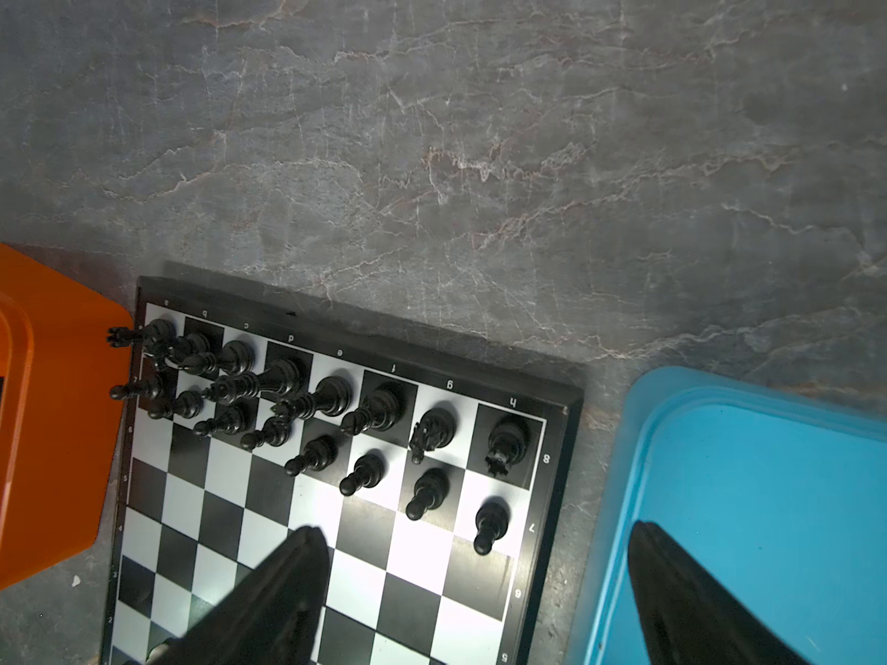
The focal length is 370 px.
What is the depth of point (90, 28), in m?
0.261
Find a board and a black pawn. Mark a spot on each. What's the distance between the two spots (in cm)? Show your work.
Board: at (422, 601), depth ≈ 18.9 cm
Black pawn: at (493, 520), depth ≈ 17.0 cm
Difference in the image plane ≈ 5.9 cm
Depth difference = 18.9 - 17.0 = 1.9 cm
Straight-line distance = √(difference in the image plane² + depth difference²) = √(5.9² + 1.9²) = 6.2 cm
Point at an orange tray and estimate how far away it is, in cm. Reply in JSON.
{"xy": [34, 321], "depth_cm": 21.4}
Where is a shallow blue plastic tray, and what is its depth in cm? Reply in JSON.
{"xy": [852, 520], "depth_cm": 15.0}
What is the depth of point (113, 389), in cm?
21.3
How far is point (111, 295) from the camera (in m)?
0.266
